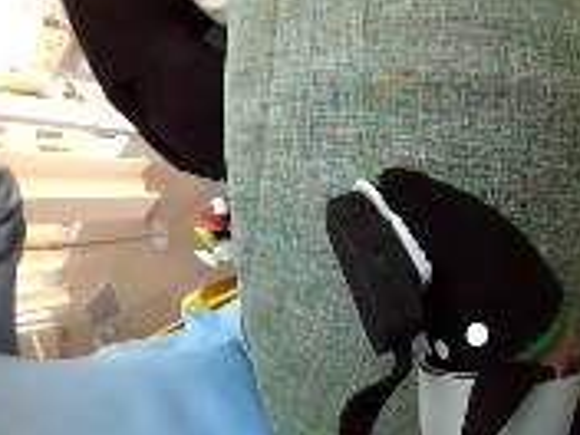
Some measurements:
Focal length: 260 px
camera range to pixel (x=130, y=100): 31.5 cm
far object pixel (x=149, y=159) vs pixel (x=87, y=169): pixel (x=149, y=159)
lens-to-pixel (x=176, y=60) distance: 30.3 cm
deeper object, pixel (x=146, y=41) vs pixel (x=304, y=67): pixel (x=146, y=41)
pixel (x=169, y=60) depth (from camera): 30.0 cm
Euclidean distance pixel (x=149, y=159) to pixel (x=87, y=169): 34.3 cm
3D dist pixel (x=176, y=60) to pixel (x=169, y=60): 1.0 cm
